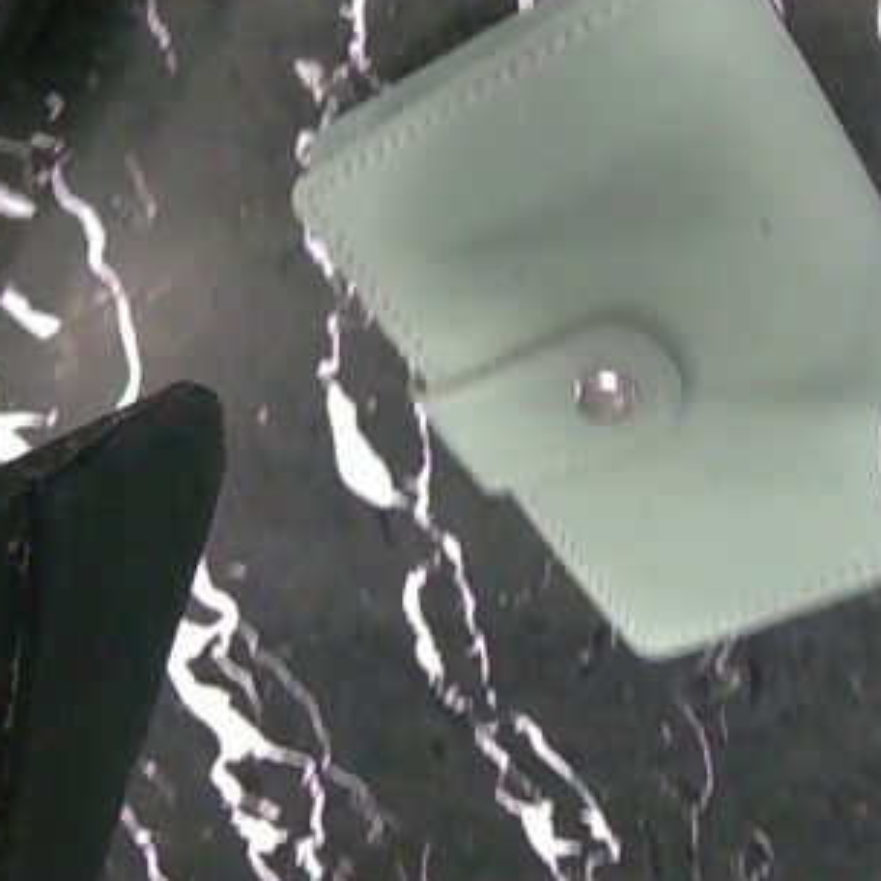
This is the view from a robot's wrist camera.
(1) Set the gripper width for the card holder: how wide is it? Answer in a sentence.
Solution: It measures about 78 millimeters.
(2) Work out how far the card holder is from the camera's viewpoint. Answer in a sentence.
Solution: It's about 166 millimeters away.
